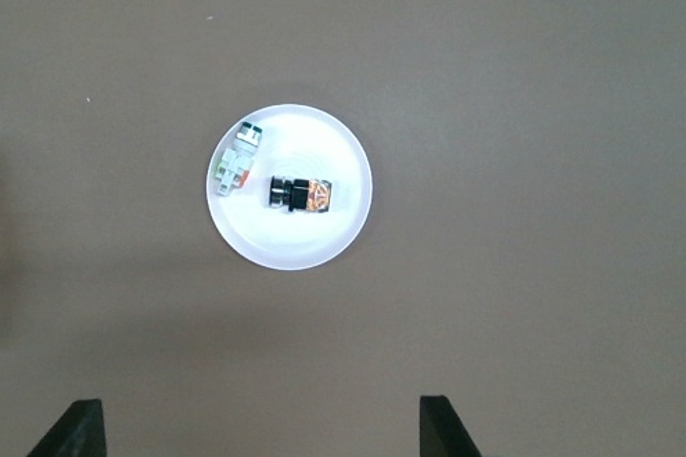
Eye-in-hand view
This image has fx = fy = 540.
Input: Would moving the small green-and-white component left or right bring it to the horizontal centre of the image?
Output: right
Input: To be placed on the round pink plate at x=294, y=244, does the small green-and-white component have to go down or up in the frame?
Output: down
Input: Is the round pink plate at x=294, y=244 slimmer than 110 mm? Answer yes or no.
Output: no
Input: So if the small green-and-white component at x=234, y=165 were to go to where the orange switch at x=301, y=194 is, what's that move in the camera's left/right, up/down and forward/back?
Output: right by 72 mm, then down by 31 mm, then forward by 9 mm
